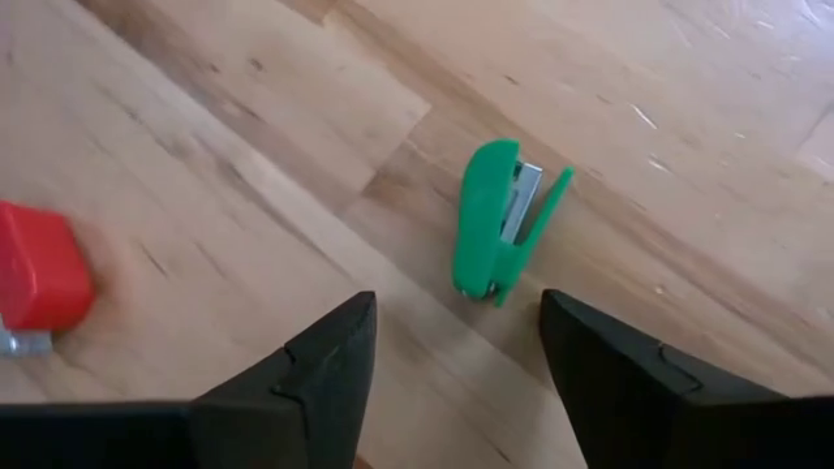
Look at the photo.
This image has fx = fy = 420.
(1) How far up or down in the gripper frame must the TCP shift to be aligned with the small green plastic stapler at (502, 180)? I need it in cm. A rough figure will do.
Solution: 3 cm up in the wrist view.
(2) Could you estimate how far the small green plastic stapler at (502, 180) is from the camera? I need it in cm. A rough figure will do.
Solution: About 10 cm.
